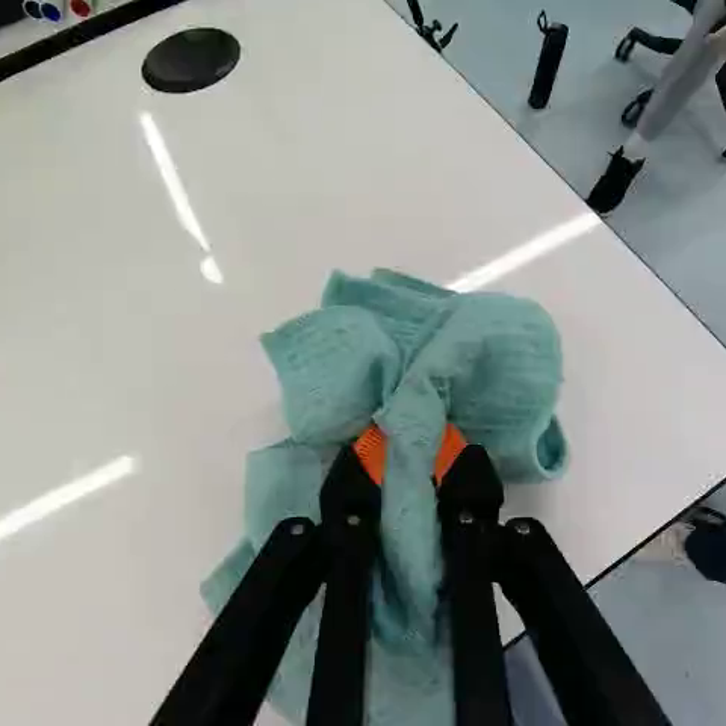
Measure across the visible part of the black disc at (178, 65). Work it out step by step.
Physical span ~ 8.9 cm
Opposite edges: (147, 82), (234, 38)
Span in the image = sqrt((234 - 147)**2 + (82 - 38)**2) = 97 px
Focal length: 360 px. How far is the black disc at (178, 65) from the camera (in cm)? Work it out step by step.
Distance from the camera = focal length * physical span / span in the image = 360 * 8.9 / 97 = 33.0 cm
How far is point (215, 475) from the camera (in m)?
0.203
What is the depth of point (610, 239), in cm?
25.1
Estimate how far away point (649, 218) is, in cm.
124.8
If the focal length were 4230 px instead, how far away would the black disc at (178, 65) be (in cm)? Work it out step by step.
Distance from the camera = focal length * physical span / span in the image = 4230 * 8.9 / 97 = 388.1 cm
